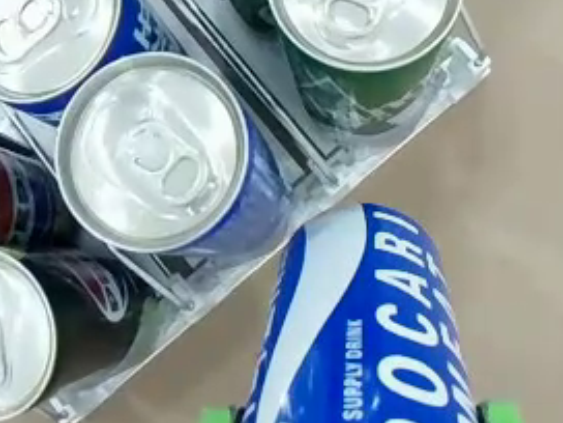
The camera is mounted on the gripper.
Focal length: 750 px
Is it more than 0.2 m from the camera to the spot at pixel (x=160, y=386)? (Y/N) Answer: Y
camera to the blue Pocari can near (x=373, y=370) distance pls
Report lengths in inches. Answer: The camera is 5.1 in from the blue Pocari can near (x=373, y=370).
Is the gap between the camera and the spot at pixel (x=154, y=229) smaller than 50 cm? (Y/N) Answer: Y
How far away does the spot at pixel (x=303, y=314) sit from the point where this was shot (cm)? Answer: The camera is 15.6 cm from the spot at pixel (x=303, y=314).
